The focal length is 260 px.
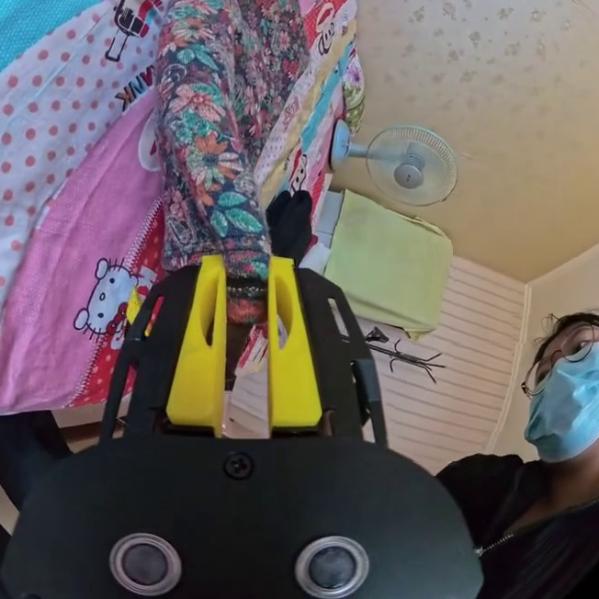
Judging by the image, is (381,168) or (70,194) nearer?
(70,194)

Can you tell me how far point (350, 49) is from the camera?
766mm

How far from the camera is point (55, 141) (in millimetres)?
116

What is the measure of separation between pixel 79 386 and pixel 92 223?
17.5 centimetres

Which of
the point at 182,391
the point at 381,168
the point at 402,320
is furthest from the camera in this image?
the point at 402,320

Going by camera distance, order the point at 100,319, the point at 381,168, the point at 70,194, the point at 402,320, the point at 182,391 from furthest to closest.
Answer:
the point at 402,320 > the point at 381,168 > the point at 100,319 > the point at 70,194 > the point at 182,391

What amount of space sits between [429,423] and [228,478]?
8.306 feet

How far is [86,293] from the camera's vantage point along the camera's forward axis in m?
0.202

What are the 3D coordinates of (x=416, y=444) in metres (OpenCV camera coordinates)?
(1.052, 1.262, 2.008)

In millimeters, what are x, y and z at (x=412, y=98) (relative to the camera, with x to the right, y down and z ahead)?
(636, -984, 1026)

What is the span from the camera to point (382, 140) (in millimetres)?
1031

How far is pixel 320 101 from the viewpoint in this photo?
697 millimetres

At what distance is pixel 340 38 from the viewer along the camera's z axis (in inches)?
24.81

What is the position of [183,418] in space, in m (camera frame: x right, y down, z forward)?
(-0.030, 0.033, 0.062)

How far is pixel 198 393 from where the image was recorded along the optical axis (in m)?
0.067

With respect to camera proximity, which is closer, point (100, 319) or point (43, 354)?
point (43, 354)

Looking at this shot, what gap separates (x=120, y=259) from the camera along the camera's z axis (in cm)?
23.3

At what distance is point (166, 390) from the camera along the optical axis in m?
0.065

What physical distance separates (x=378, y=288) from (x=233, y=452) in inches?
75.82

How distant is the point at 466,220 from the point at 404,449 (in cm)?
190.8

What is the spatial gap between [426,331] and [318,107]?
1.759m

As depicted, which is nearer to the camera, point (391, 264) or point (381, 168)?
point (381, 168)

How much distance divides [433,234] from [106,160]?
7.382ft
